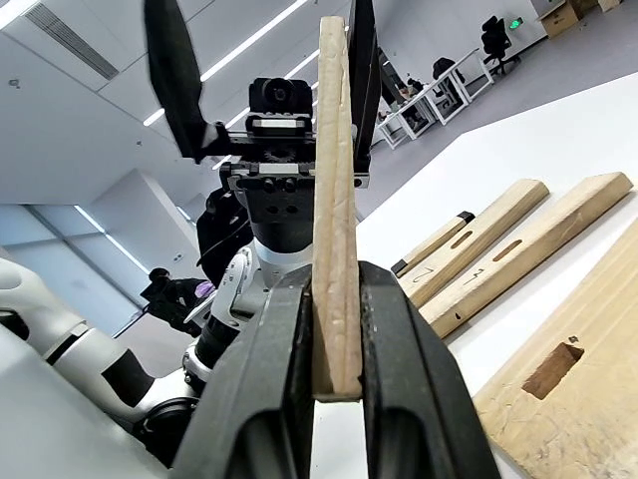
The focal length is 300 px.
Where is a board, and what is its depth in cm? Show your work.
Position in the image: (594, 195)
Opposite edges: (515, 235), (538, 263)
Size in the image = sqrt((538 - 515)^2 + (263 - 235)^2) = 36 px
Actual size: about 3.2 cm
Depth = focal length * actual size / size in the image = 300 * 3.2 / 36 = 26.7 cm
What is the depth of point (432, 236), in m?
0.440
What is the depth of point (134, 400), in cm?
30.4
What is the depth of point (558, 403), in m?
0.146
